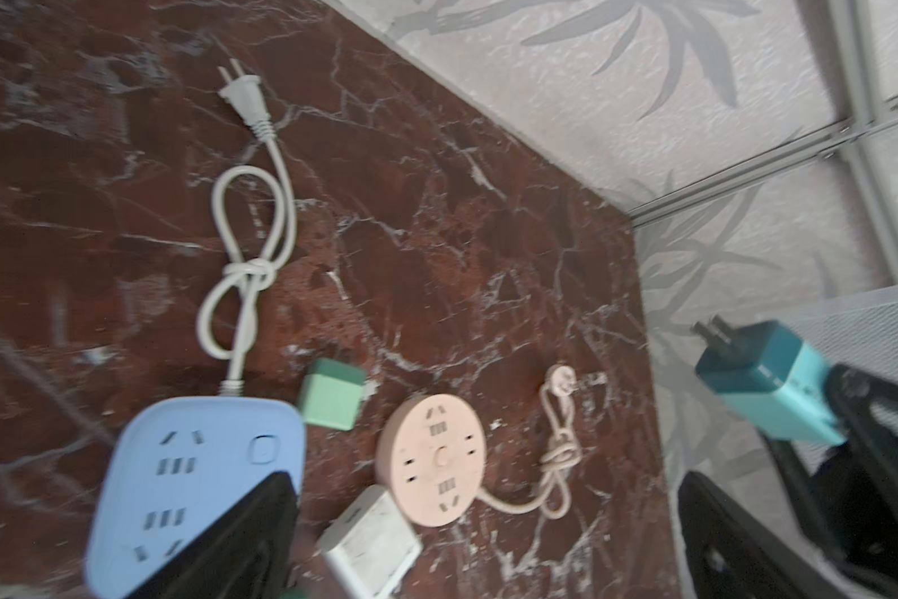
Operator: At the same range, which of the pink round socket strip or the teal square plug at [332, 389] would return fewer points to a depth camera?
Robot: the teal square plug
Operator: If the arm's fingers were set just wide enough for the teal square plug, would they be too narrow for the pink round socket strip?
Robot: yes
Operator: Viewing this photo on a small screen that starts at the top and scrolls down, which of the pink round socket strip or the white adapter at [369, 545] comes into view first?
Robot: the pink round socket strip
